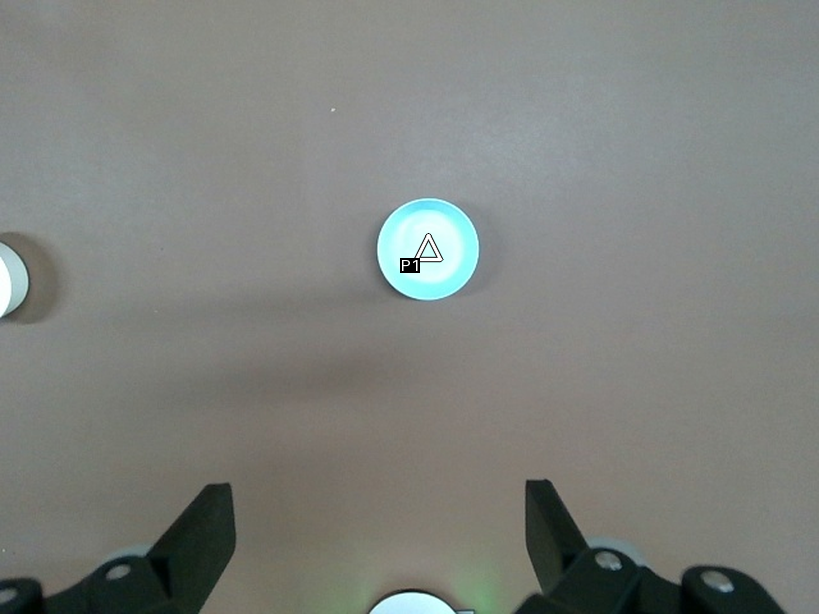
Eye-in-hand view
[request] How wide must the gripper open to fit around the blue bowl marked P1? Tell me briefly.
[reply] Probably around 0.123 m.
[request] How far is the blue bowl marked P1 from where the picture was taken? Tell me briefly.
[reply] The blue bowl marked P1 sits about 0.609 m away.
